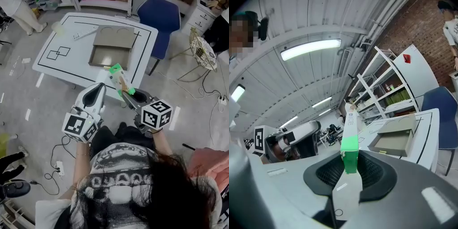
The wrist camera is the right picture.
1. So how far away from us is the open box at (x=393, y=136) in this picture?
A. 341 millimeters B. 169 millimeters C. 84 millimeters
A. 341 millimeters
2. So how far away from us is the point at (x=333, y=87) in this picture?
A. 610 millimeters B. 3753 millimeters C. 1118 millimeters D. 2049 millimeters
B. 3753 millimeters
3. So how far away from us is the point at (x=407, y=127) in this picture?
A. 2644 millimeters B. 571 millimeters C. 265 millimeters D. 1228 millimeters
C. 265 millimeters
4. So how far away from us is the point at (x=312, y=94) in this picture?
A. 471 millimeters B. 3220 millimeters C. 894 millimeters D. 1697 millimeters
B. 3220 millimeters
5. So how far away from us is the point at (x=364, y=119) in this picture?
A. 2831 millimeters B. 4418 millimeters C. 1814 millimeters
A. 2831 millimeters
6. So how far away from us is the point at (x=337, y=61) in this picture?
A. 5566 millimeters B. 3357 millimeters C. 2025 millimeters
C. 2025 millimeters
